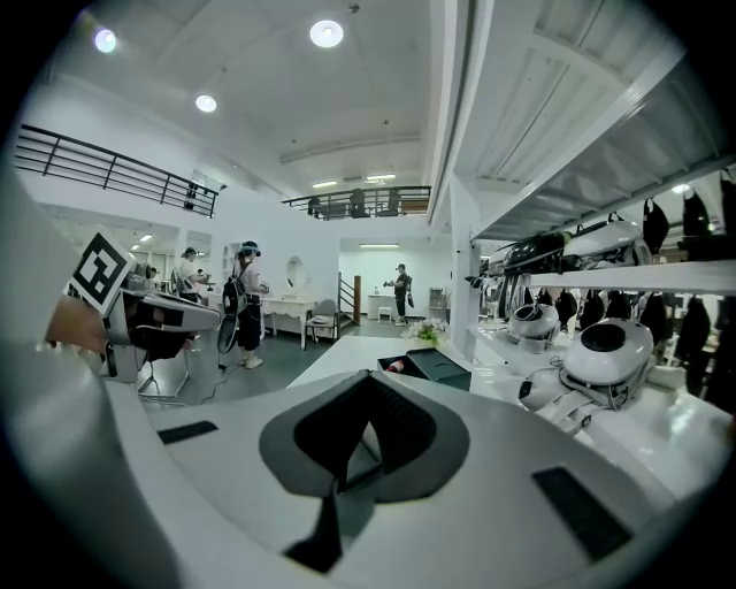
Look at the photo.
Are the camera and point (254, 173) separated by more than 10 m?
No
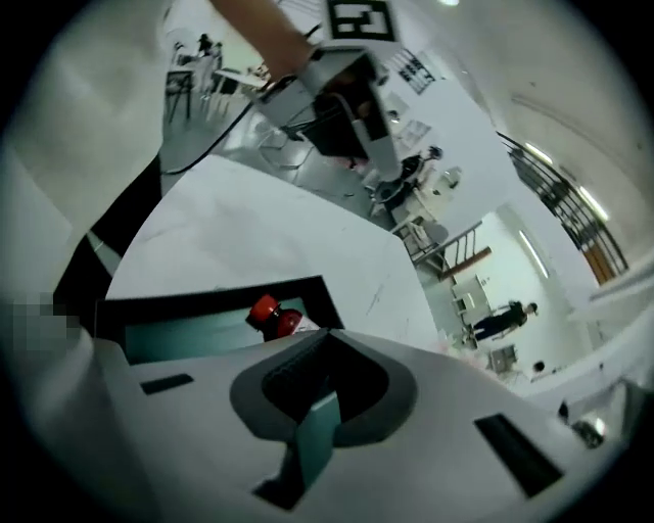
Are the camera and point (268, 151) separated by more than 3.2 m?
No
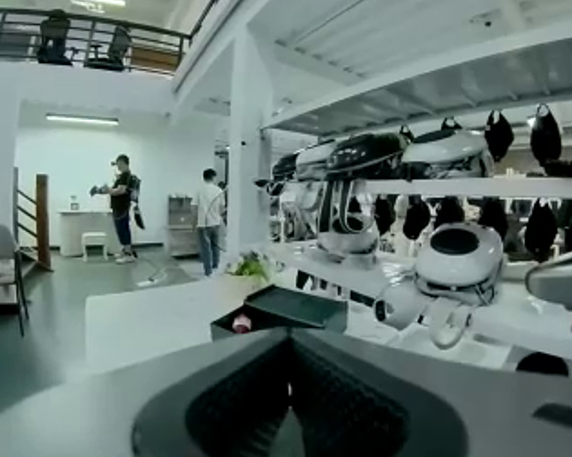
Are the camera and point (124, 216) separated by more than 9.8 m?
No
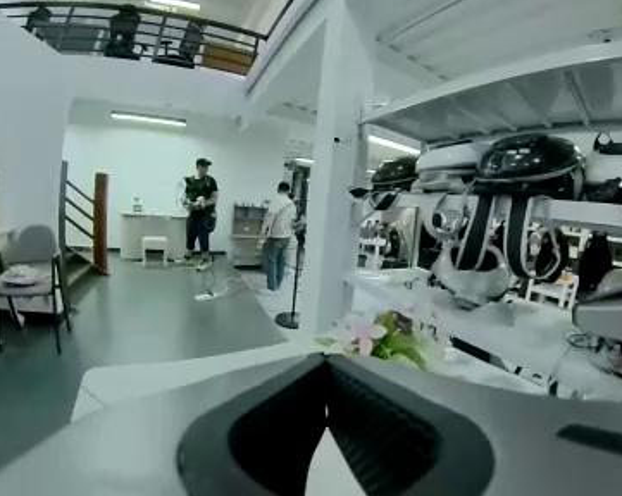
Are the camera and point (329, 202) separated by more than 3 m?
No
